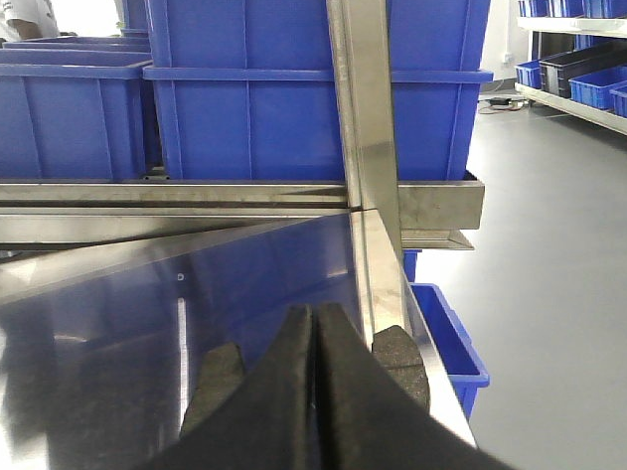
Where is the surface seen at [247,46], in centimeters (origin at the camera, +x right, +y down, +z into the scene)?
(-8.6, -24.9, 64.3)

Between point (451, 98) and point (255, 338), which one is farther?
point (451, 98)

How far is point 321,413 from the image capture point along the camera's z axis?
0.103 metres

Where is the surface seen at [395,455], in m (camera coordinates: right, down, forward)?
(0.010, 0.027, 0.063)

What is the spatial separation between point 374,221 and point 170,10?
1.227 ft

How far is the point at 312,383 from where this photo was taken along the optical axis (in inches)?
4.14

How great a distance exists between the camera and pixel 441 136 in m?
0.712

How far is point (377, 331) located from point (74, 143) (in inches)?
20.10

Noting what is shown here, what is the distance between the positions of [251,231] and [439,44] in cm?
36.0

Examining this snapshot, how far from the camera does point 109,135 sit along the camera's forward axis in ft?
2.197

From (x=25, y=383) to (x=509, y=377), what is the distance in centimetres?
134.1

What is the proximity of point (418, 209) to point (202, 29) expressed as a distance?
15.02 inches

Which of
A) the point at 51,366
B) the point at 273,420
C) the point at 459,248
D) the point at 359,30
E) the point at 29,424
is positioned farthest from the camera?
the point at 459,248

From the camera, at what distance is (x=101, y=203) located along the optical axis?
672 mm

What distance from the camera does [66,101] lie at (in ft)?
2.122

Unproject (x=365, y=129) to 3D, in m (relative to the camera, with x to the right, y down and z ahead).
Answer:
(0.063, -0.129, 0.600)

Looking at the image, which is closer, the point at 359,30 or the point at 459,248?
the point at 359,30

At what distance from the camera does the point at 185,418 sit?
0.317m

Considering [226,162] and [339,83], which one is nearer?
[339,83]

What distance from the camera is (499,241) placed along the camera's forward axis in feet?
7.071

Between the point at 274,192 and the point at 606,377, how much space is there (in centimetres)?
121.4

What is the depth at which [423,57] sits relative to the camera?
671 millimetres

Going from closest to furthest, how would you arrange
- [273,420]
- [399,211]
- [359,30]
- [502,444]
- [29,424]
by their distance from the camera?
[273,420] < [29,424] < [359,30] < [399,211] < [502,444]
